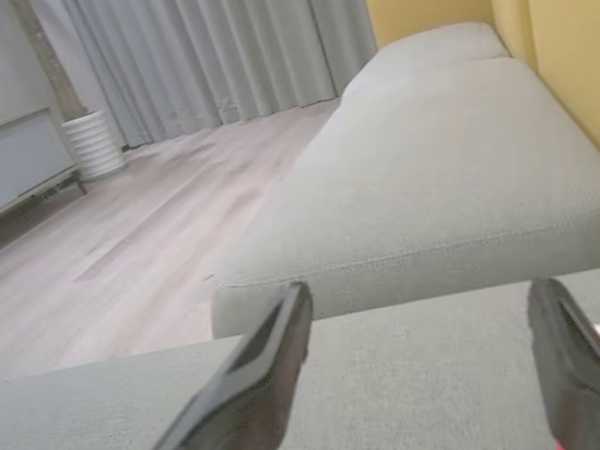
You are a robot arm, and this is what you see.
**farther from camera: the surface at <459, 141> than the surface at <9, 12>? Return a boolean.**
false

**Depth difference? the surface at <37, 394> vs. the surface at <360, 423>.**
20 centimeters

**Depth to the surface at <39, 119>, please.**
309 centimeters

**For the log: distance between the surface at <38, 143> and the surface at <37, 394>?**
281 centimeters

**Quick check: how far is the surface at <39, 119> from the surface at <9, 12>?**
91 centimeters

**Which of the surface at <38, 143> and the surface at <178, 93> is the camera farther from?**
the surface at <178, 93>

